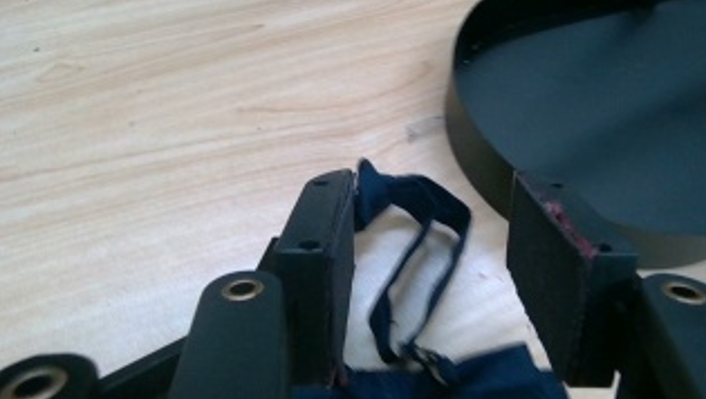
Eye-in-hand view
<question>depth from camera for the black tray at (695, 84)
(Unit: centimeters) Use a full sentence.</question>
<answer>The black tray at (695, 84) sits 23.1 centimeters from the camera.</answer>
